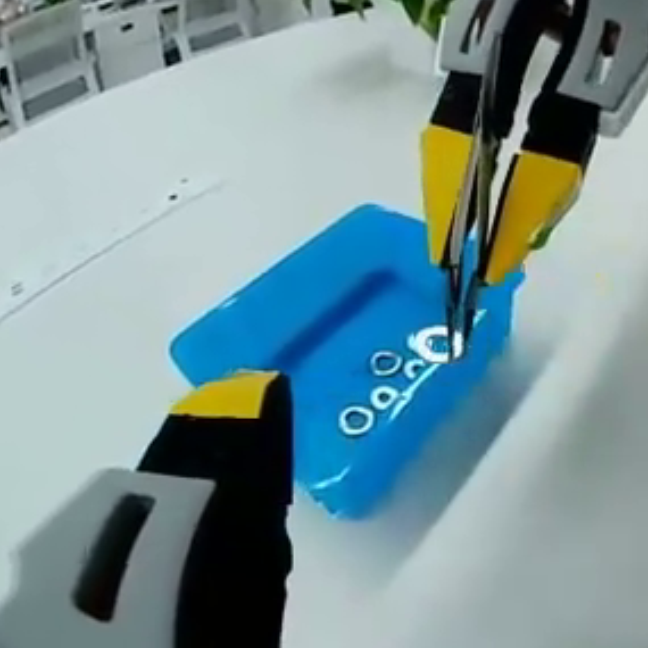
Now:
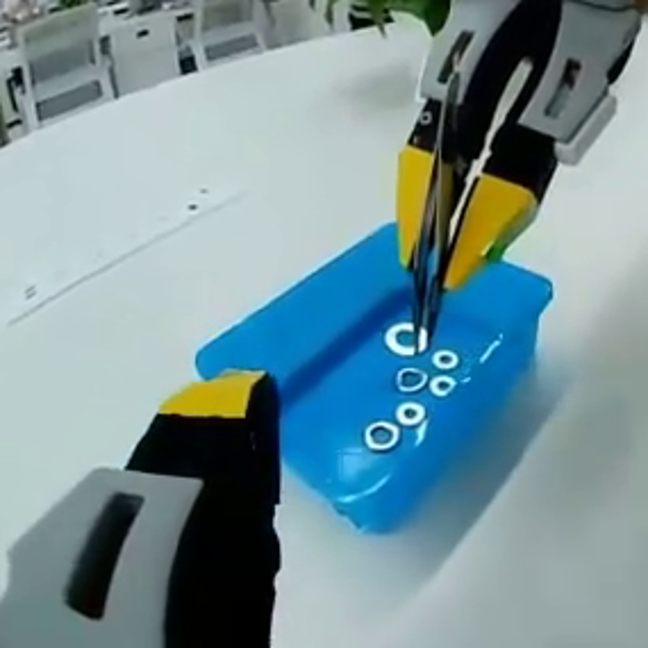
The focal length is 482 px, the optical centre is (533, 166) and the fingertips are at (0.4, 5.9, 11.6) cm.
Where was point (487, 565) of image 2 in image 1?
[478, 556]
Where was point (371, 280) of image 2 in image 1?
[347, 264]
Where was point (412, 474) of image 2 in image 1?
[385, 458]
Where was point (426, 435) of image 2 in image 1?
[398, 419]
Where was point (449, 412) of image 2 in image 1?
[423, 396]
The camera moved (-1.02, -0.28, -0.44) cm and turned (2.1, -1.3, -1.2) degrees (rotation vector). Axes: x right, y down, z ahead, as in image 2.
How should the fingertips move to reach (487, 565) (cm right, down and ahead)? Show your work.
Same point in image 1: (478, 556)
Lens distortion: too large to triangulate
Depth ~ 15.5 cm
Right of the camera ~ -2.0 cm
Down from the camera ~ 17.3 cm
From the fingertips = (right, down, depth) - fingertips = (-2.0, 17.3, 15.5) - (0.4, 5.9, 11.6) = (-2.4, 11.4, 3.9) cm
Between the fingers? no
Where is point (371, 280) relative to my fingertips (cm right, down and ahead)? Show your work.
Same point in image 1: (347, 264)
Lens distortion: too large to triangulate
Depth ~ 29.1 cm
Right of the camera ~ -10.4 cm
Down from the camera ~ 7.3 cm
From the fingertips = (right, down, depth) - fingertips = (-10.4, 7.3, 29.1) - (0.4, 5.9, 11.6) = (-10.8, 1.4, 17.5) cm
Between the fingers? no
